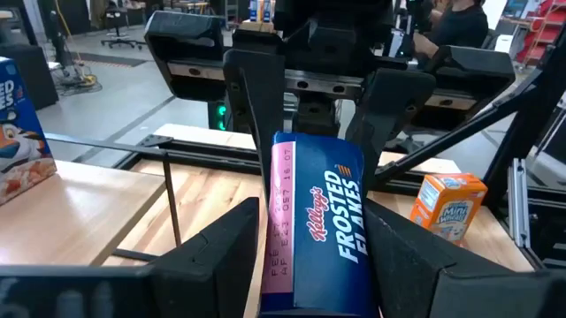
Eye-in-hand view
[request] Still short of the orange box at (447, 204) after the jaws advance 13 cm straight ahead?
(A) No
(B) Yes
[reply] B
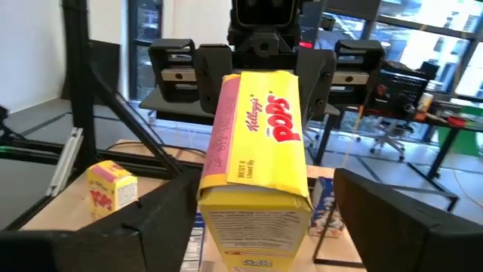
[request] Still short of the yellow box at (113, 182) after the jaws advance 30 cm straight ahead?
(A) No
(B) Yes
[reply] A
